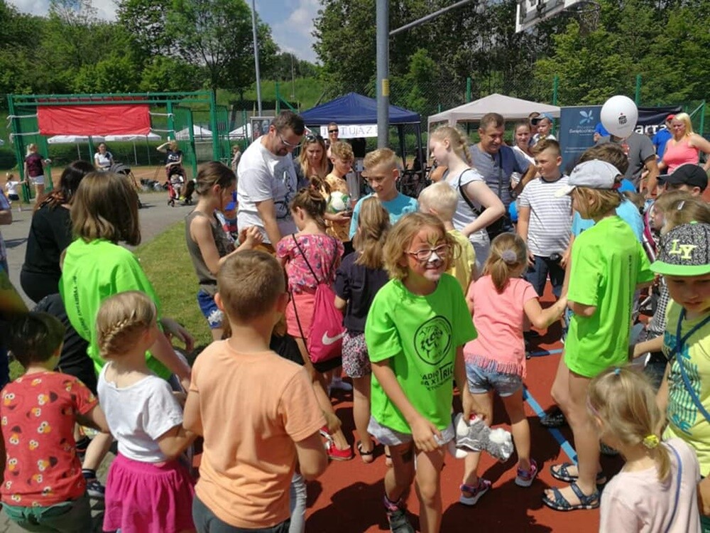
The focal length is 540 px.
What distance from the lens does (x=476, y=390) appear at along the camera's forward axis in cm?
321

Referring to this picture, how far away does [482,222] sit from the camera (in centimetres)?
382

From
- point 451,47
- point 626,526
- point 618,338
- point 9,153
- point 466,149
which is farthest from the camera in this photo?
point 451,47

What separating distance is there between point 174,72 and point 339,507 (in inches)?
2545

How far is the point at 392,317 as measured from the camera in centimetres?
238

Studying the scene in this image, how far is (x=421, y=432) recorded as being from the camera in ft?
7.52

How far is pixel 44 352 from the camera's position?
2.51 meters

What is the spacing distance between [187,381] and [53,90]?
5541 centimetres

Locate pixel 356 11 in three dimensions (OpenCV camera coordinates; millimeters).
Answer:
(74, -17701, 37594)

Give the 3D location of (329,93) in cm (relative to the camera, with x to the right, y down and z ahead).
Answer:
(-156, -1073, 3356)

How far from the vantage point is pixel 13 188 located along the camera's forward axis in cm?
1630

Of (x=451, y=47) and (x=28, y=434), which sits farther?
(x=451, y=47)

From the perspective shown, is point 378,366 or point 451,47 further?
point 451,47

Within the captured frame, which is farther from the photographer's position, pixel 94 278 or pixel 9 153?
pixel 9 153

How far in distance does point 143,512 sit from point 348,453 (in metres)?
1.65

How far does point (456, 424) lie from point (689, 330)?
1.10m

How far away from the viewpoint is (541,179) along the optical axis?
15.9ft

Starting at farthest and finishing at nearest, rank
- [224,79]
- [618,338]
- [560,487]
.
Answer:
[224,79] > [560,487] > [618,338]

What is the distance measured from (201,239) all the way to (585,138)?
39.3 ft

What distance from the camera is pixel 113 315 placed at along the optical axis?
2232 mm

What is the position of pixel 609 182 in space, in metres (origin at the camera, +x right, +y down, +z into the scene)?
(1.33, -0.44, 2.81)

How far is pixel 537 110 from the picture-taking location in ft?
45.6

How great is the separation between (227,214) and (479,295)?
3.31m
